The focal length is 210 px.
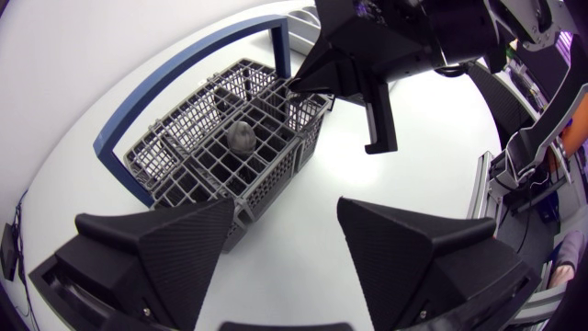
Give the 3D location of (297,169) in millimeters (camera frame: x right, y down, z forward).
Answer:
(17, 28, 301)

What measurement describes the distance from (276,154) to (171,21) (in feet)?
1.954

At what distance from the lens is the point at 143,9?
38.1 cm

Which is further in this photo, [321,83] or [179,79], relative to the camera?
[179,79]

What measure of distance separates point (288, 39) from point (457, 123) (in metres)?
0.477

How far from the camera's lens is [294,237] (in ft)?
0.884

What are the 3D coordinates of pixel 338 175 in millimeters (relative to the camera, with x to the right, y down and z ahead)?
(84, 39, 319)

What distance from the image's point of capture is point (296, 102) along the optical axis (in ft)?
0.785

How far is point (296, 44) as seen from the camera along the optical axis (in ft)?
1.502

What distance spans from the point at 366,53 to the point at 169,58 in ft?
1.853

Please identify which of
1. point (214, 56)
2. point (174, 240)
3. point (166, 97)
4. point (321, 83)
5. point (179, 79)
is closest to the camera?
point (174, 240)

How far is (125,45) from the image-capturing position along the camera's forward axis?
40.7 centimetres

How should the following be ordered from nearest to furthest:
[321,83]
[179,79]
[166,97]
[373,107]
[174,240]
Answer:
[174,240] → [373,107] → [321,83] → [166,97] → [179,79]

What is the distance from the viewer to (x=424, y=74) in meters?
0.482

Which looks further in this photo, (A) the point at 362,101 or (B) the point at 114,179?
(B) the point at 114,179

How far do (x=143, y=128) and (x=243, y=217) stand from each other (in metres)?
0.306

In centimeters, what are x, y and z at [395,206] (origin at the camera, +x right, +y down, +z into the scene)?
(17.6, 9.0, 29.2)

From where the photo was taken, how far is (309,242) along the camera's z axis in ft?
0.874

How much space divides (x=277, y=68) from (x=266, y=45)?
31.6 centimetres

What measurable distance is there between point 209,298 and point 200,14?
752 millimetres

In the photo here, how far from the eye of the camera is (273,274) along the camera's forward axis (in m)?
0.243

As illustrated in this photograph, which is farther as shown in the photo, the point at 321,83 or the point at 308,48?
the point at 308,48

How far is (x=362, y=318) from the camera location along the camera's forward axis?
20.5 cm
